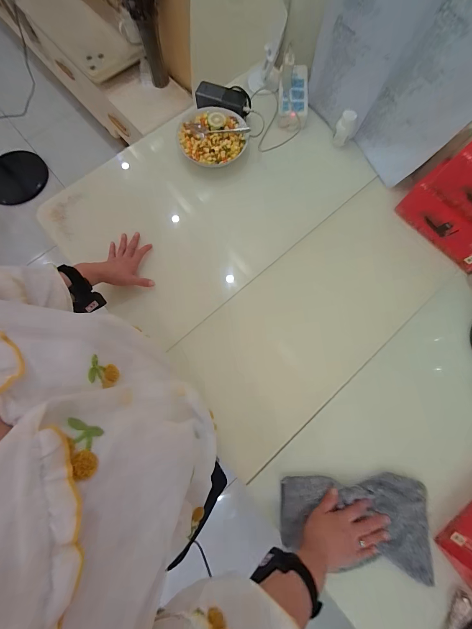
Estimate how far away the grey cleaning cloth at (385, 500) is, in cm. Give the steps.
Opposite edges: (279, 528), (429, 528)
True size ≈ 27.0 cm
Size in pixels = 429 − 279 = 150 px
Focal length ≈ 250 px
Depth = focal length × true size / size in pixels = 250 × 27.0 / 150 = 45.0 cm
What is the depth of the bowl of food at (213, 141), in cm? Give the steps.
Opposite edges: (177, 137), (248, 137)
True size ≈ 18.6 cm
Size in pixels = 248 − 177 = 71 px
Depth = focal length × true size / size in pixels = 250 × 18.6 / 71 = 65.5 cm
